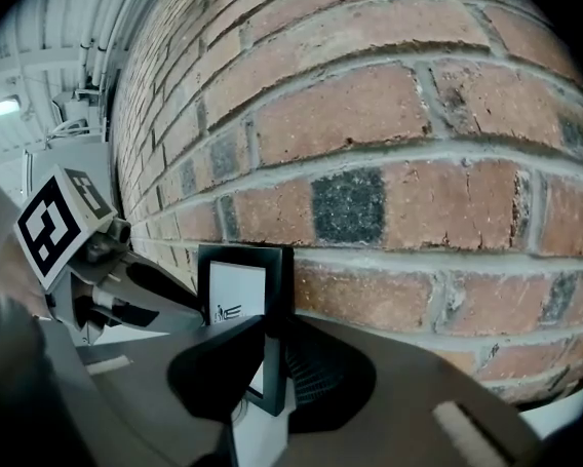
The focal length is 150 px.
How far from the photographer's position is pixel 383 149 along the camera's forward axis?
0.072 meters

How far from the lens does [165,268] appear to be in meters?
0.315

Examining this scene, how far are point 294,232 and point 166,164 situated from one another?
0.237 metres

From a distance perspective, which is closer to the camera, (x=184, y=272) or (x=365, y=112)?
(x=365, y=112)

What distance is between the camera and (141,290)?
0.297 ft

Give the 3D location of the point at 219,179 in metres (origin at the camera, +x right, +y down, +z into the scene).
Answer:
(-0.069, -0.053, 0.136)

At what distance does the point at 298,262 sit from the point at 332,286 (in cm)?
3.0

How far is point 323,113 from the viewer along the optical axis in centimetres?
8.0

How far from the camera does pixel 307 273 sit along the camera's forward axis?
11.2 centimetres

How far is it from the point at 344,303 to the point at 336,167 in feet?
0.296

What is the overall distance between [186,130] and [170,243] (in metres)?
0.207

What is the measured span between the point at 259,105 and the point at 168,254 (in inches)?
12.77

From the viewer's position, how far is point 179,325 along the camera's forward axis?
10.8 centimetres

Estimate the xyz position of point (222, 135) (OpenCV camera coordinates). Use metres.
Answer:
(-0.062, -0.091, 0.122)

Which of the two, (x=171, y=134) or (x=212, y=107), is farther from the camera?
(x=171, y=134)

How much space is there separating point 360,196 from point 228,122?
0.125m

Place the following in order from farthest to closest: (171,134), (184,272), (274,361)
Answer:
(184,272) > (171,134) > (274,361)

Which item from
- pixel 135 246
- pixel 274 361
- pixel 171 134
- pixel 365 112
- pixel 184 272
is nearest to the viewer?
pixel 365 112

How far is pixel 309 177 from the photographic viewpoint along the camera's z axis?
96 millimetres

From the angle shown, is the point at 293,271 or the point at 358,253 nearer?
the point at 358,253

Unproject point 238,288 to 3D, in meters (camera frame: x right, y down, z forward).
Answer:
(-0.046, 0.048, 0.124)

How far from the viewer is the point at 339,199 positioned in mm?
90

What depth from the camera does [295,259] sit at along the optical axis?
11.5 cm
